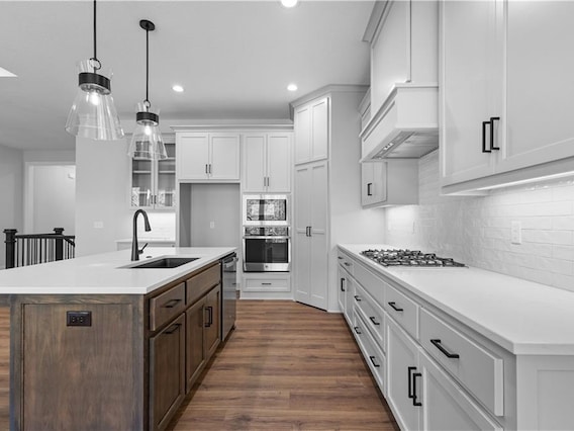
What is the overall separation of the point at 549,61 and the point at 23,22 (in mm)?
3885

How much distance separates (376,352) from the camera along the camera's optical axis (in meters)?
2.18

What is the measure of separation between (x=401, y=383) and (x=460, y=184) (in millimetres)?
1068

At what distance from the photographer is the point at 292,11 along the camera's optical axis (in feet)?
8.94

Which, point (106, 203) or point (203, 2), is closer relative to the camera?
point (203, 2)

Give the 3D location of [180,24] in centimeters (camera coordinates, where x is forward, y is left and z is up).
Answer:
(291, 95, 170)

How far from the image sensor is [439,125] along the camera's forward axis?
186cm

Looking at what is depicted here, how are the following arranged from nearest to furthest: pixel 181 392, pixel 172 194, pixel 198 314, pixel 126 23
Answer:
pixel 181 392
pixel 198 314
pixel 126 23
pixel 172 194

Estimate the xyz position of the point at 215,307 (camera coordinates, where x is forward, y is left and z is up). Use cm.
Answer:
(277, 61, -78)

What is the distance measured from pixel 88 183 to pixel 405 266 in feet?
17.9

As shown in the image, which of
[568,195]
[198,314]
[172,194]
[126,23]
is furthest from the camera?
[172,194]

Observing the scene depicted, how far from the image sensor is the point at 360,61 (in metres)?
3.54

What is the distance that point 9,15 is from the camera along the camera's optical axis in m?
2.80

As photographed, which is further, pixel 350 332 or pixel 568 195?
pixel 350 332

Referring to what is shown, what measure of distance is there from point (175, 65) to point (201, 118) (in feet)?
6.25

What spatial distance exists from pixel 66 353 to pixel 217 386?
1.14 meters

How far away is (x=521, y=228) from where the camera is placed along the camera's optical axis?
1614mm

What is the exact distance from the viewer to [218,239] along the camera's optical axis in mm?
5637

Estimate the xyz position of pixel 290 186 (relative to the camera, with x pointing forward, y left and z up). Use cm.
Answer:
(496, -6, 44)

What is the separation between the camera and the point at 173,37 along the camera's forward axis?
3.12 metres

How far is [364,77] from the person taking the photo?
392 cm

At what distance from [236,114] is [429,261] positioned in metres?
4.15

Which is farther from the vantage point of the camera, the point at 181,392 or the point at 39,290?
the point at 181,392
